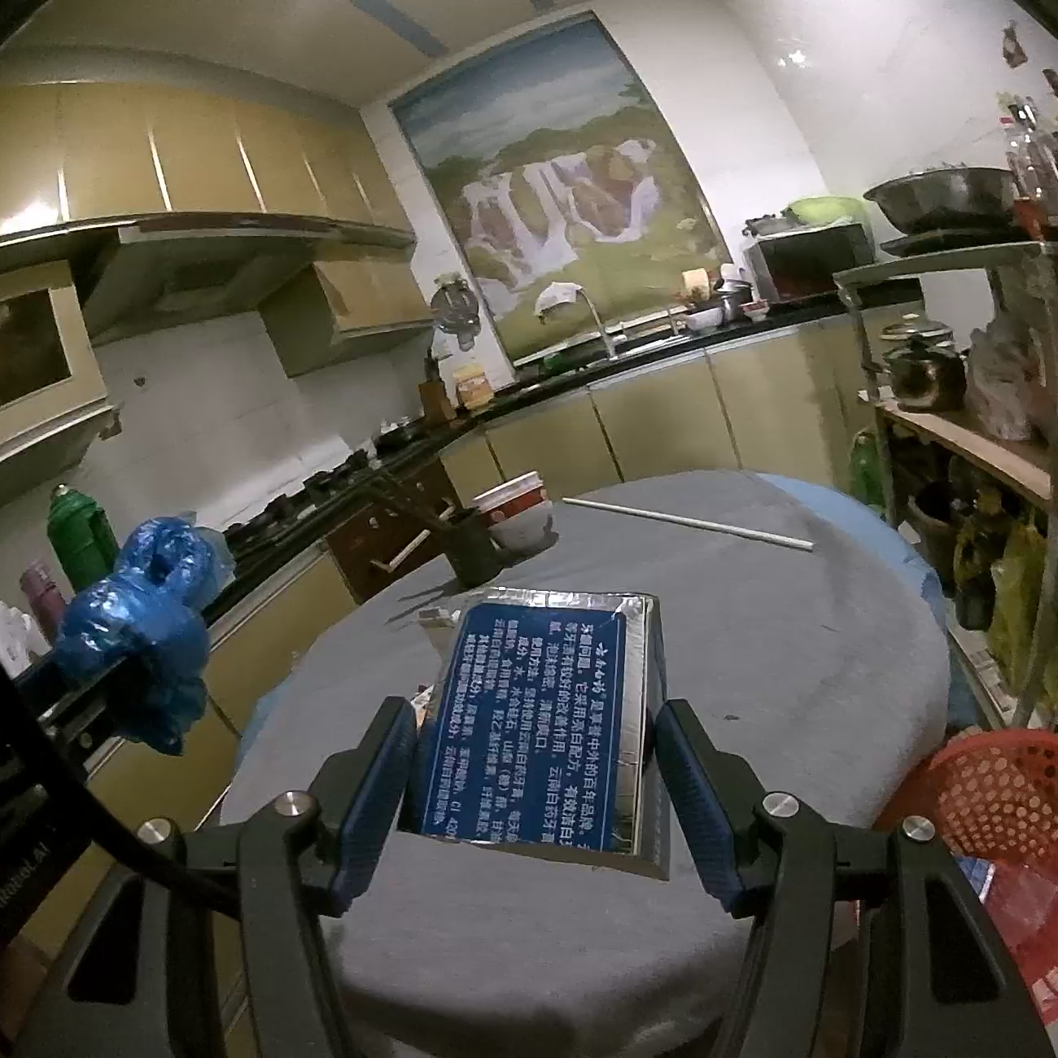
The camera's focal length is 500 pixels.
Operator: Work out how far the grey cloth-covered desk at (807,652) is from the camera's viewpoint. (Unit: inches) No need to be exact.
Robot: 14 in.
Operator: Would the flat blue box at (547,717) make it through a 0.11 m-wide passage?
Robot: Yes.
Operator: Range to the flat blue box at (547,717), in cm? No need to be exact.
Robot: 11 cm.
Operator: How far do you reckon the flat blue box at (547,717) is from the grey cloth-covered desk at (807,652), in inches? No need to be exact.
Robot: 13 in.
